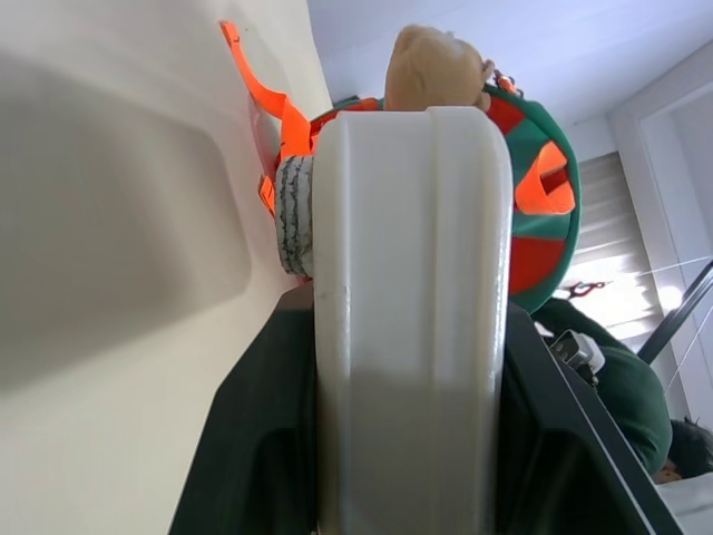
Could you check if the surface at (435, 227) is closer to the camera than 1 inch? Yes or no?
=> No
